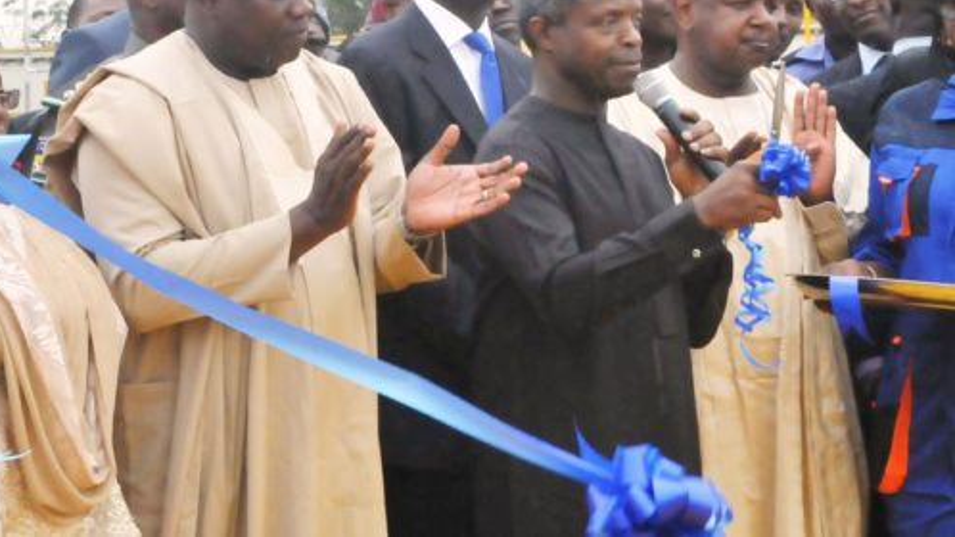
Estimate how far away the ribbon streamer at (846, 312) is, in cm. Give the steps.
Edges: (850, 276), (862, 340)
Actual size ≈ 18.2 cm
Size in pixels = √((862 - 850)² + (340 - 276)²) = 65 px
Focal length ≈ 2160 px
Distance = focal length · actual size / size in pixels = 2160 · 18.2 / 65 = 604.8 cm
